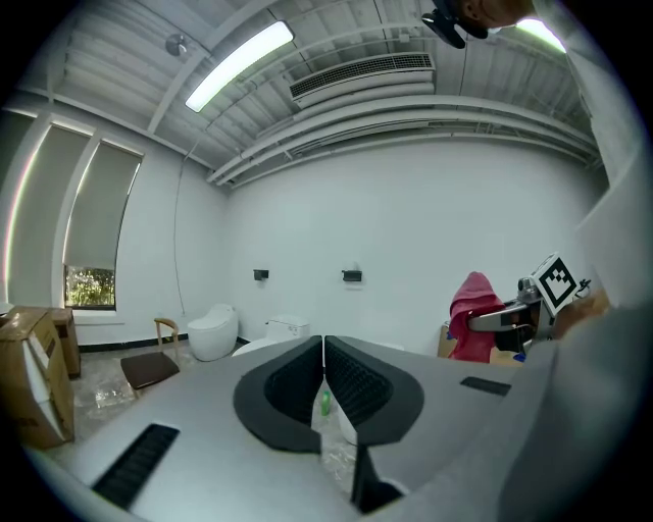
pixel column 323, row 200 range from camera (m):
1.63
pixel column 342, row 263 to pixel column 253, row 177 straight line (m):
1.89
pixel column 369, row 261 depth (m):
1.39
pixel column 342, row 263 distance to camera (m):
1.49
